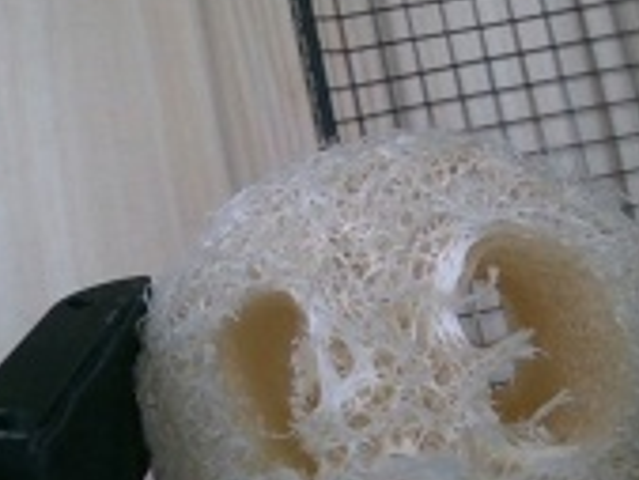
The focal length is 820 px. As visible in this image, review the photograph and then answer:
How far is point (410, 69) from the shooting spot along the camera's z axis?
306 mm

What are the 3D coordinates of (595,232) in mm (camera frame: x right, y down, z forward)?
(29, -1, 85)

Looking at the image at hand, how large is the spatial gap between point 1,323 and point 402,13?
18.4 cm

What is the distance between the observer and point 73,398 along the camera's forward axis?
73 millimetres

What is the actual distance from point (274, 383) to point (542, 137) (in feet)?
0.792

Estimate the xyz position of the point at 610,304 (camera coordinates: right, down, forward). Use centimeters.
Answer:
(2.9, 0.7, 8.2)

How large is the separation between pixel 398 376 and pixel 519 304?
0.016 m

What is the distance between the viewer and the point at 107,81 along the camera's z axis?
303 millimetres

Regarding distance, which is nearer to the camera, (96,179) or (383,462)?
(383,462)

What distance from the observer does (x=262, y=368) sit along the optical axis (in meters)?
0.084

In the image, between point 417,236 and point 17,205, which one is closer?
point 417,236

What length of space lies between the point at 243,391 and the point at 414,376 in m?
0.017

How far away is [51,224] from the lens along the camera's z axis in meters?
0.295

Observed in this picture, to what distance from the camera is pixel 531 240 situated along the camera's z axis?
0.274 feet

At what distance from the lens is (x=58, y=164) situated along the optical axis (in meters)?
0.299

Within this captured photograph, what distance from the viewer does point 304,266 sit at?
82 millimetres

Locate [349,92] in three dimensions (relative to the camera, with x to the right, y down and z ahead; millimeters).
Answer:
(11, -54, 304)

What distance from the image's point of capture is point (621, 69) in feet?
1.009

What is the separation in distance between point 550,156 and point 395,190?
232mm
